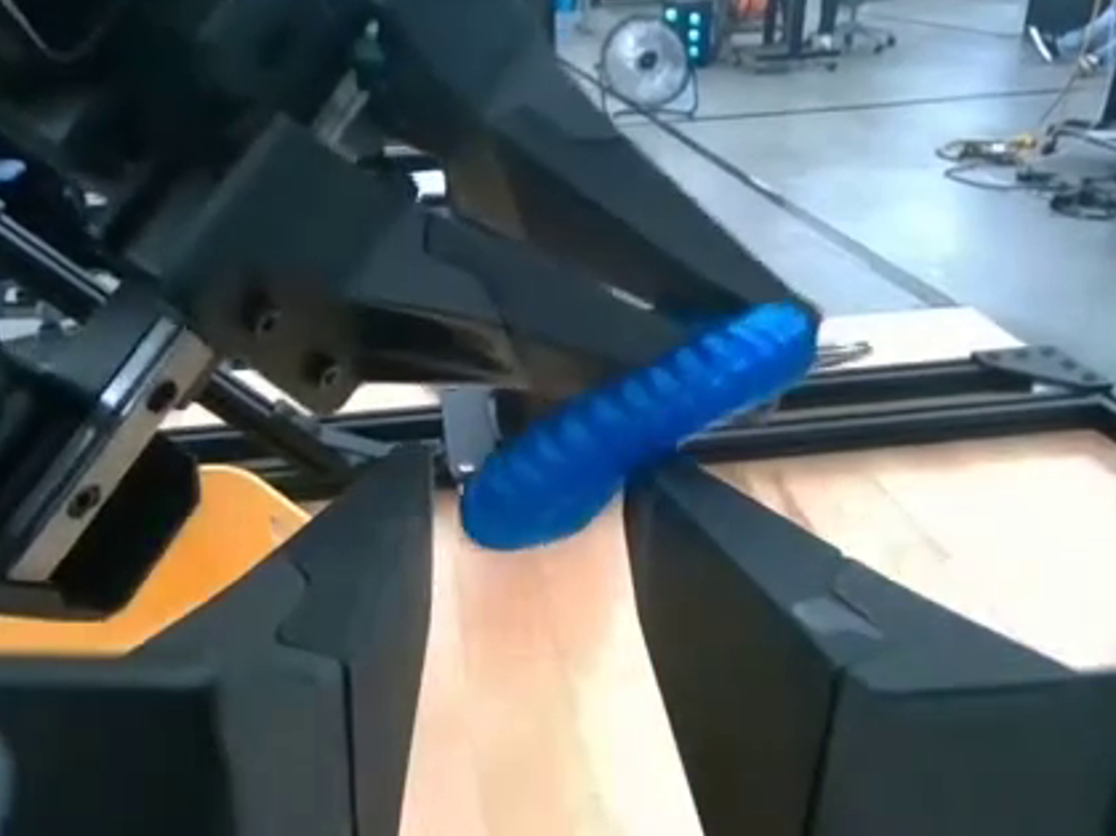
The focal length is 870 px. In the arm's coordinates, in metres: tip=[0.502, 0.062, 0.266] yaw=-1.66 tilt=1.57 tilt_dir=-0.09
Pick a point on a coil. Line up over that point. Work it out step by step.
Coil: at (637, 421)
Where the gripper would land: (524, 504)
Offset right in the picture ≈ 0.012 m
Offset up in the picture ≈ -0.005 m, after correcting for the viewing angle (in raw pixels, the point is above the landing spot)
Picture right, in the arm's axes = (cos(yaw), sin(yaw)) = (cos(-1.66), sin(-1.66)) = (-0.089, -0.996)
Picture up, in the arm's axes = (-sin(yaw), cos(yaw)) = (0.996, -0.089)
Move = offset right * picture right + offset up * picture up = 0.012 * (-0.089, -0.996) + (-0.005) * (0.996, -0.089) = (-0.006, -0.012) m
Target = tip + move = (0.502, 0.062) + (-0.006, -0.012) = (0.496, 0.050) m
Length of the move = sqrt((-0.006)^2 + (-0.012)^2) = 0.013 m
Lined up already (within 0.02 m)? 0.013 < 0.02, so yes
